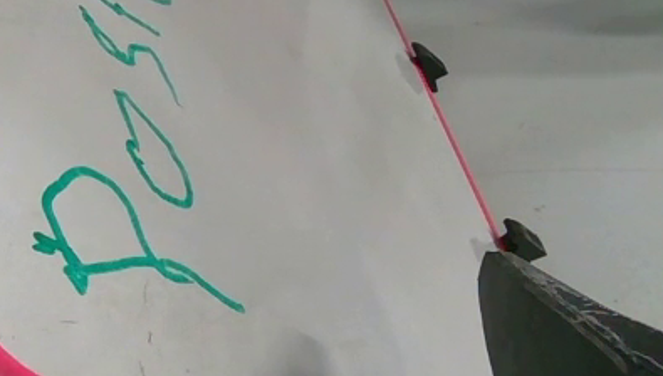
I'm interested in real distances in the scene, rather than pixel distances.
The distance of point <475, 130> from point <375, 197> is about 9 in.
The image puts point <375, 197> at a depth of 11 in.
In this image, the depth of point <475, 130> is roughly 19 in.
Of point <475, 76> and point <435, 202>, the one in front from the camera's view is point <435, 202>.
